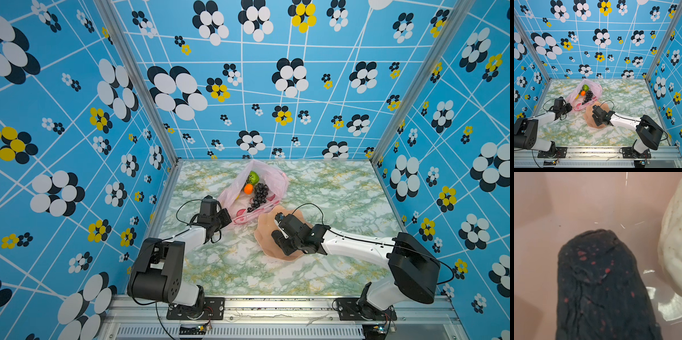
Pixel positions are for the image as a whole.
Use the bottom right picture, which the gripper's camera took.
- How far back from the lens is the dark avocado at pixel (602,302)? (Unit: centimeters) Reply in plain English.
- The distance between the lens and the dark avocado at pixel (602,302) is 7.2 cm.
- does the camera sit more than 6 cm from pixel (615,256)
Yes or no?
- Yes
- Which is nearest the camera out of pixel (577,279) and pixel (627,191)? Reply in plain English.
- Pixel (577,279) and pixel (627,191) differ in depth, and the closer of them is pixel (577,279).
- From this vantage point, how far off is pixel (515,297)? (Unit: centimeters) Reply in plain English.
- From where the picture was taken, pixel (515,297) is about 11.6 cm away.
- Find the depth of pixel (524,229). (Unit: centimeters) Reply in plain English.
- Pixel (524,229) has a depth from the camera of 12.0 cm.
